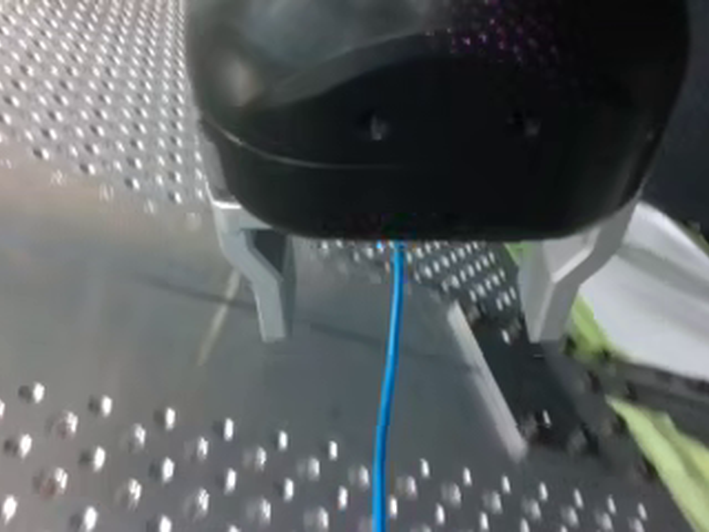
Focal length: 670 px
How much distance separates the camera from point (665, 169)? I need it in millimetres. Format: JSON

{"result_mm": 872}

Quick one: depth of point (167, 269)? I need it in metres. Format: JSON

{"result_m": 0.282}

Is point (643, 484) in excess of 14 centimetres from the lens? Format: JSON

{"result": true}

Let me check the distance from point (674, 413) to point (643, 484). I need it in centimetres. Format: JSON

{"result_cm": 10.3}

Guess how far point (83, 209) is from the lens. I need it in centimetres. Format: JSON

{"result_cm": 28.7}

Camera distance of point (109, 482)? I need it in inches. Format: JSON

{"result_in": 7.5}

